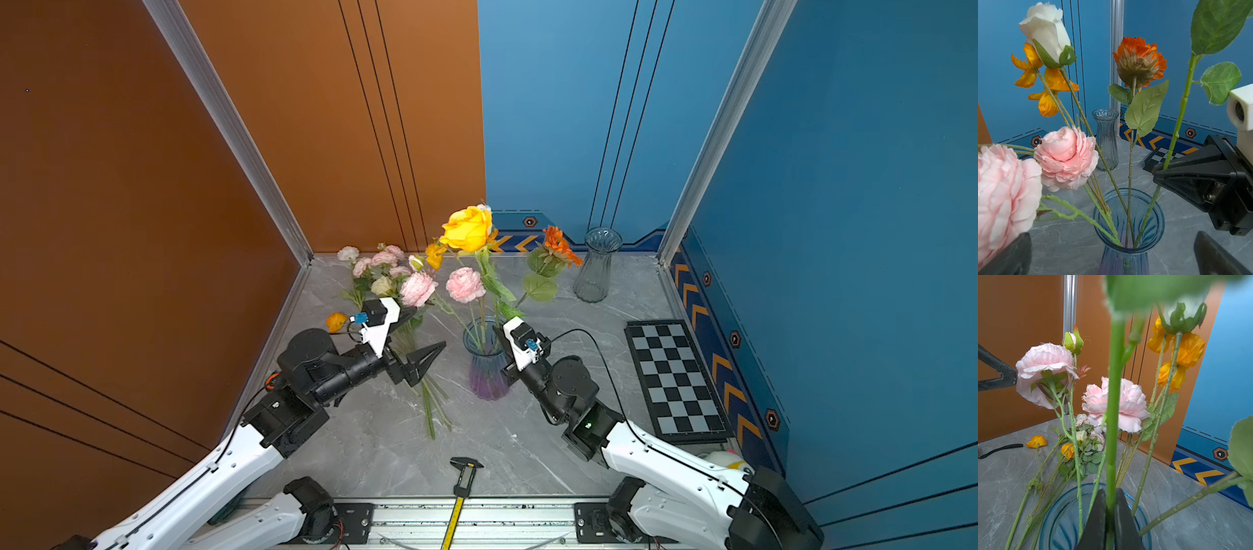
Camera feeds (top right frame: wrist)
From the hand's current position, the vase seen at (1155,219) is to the right.
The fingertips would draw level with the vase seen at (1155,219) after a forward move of 11.3cm.
